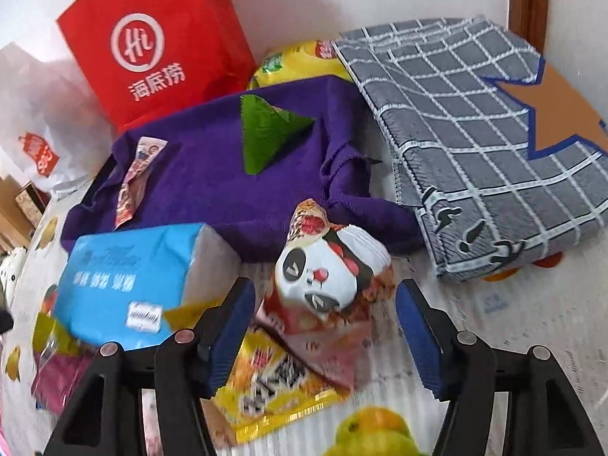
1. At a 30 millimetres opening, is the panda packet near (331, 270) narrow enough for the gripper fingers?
no
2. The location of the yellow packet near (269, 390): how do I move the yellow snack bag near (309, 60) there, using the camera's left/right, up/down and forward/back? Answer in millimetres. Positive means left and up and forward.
+6, -282, -207
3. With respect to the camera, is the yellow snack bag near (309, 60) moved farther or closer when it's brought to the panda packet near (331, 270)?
closer
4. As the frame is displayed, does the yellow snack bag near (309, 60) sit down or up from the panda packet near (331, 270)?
up
